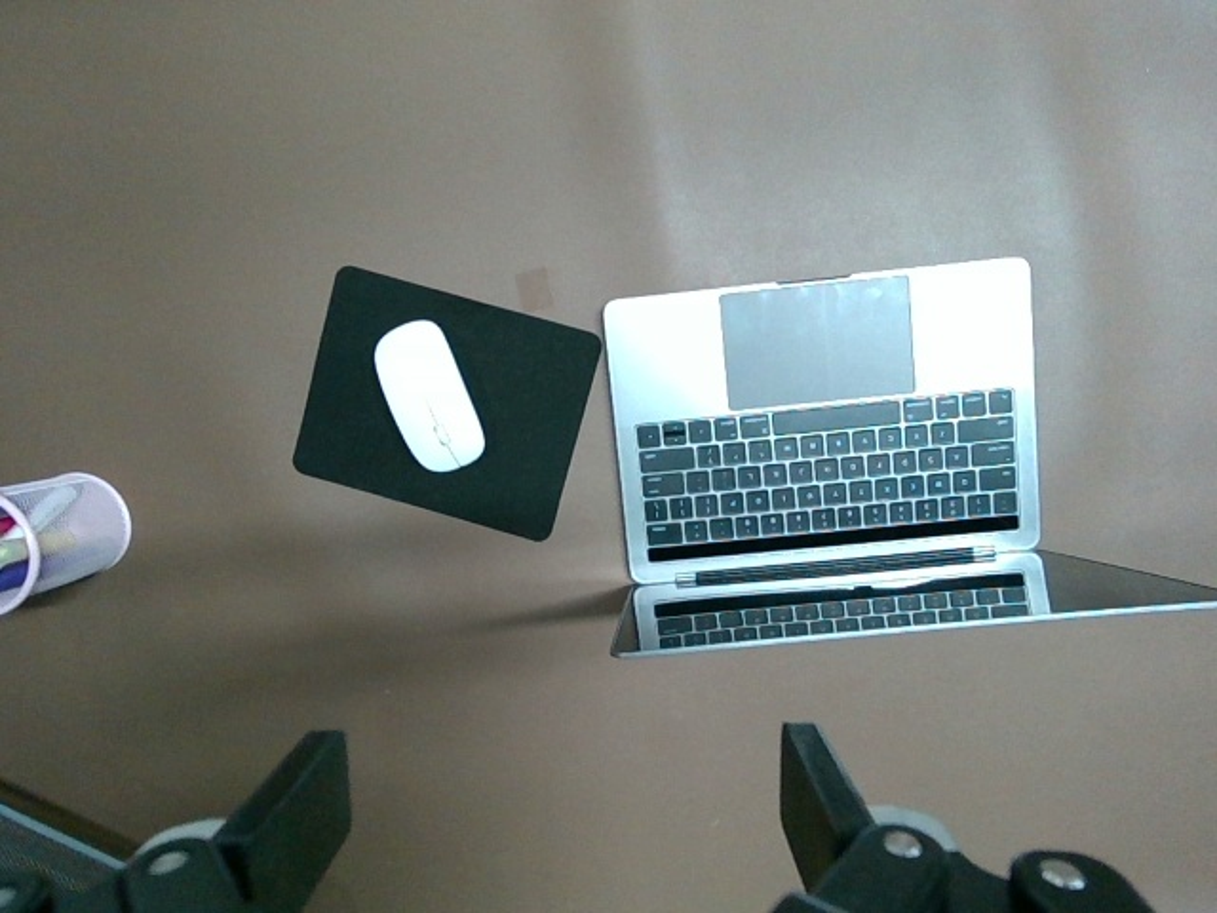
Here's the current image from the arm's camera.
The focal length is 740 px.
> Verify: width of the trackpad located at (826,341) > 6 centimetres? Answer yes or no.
Yes
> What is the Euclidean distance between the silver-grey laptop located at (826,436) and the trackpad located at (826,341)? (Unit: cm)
6.8 centimetres
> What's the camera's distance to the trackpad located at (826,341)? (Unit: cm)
52.6 centimetres
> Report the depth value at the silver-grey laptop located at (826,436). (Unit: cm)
53.3 centimetres
